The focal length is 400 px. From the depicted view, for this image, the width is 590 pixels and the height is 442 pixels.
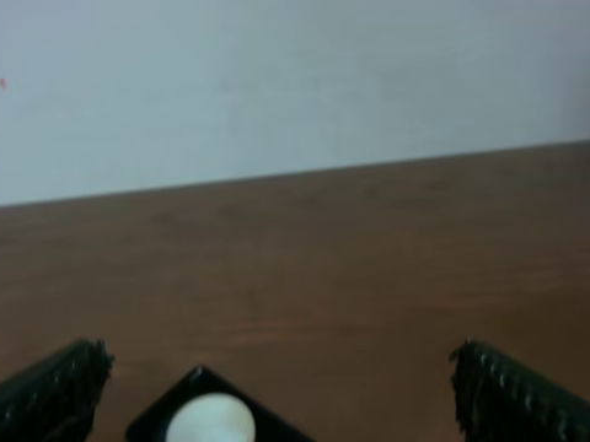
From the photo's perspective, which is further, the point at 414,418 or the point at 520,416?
the point at 414,418

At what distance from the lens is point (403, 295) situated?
38.6 cm

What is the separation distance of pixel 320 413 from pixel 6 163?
0.531m

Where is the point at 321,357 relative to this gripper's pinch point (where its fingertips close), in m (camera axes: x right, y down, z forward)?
(0.025, 0.075, 0.222)

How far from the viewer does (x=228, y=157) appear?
609 mm

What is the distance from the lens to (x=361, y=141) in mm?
657

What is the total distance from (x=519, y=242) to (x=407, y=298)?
18.2 cm

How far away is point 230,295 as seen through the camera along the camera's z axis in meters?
0.386

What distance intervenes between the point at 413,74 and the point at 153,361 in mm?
550

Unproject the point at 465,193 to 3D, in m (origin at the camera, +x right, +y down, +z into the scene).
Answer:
(0.244, -0.040, 0.581)

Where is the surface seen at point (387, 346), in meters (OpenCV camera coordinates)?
(0.075, 0.103, 0.328)

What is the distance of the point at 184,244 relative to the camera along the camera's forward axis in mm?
465

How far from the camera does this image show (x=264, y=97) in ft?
1.911

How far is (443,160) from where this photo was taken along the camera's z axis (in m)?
0.700

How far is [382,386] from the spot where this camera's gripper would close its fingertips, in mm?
228

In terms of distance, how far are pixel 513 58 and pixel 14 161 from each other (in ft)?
2.542

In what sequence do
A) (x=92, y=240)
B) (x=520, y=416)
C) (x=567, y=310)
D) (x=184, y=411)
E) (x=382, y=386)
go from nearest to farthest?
(x=520, y=416) → (x=184, y=411) → (x=382, y=386) → (x=567, y=310) → (x=92, y=240)

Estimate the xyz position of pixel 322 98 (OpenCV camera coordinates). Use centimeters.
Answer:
(4.1, -18.5, 60.5)

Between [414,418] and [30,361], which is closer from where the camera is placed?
[414,418]

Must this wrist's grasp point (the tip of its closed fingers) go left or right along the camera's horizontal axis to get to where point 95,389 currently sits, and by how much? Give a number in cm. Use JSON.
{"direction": "left", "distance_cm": 4.2}

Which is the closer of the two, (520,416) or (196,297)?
(520,416)

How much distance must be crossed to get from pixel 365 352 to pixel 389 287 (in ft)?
0.296

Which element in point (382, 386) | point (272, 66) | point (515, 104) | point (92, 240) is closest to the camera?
point (382, 386)

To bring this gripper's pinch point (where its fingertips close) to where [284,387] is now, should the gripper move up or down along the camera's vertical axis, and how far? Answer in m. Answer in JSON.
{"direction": "down", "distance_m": 0.089}

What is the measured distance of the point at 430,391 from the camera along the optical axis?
0.957ft

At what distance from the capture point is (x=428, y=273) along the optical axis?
415 mm

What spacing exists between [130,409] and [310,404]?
0.127 metres
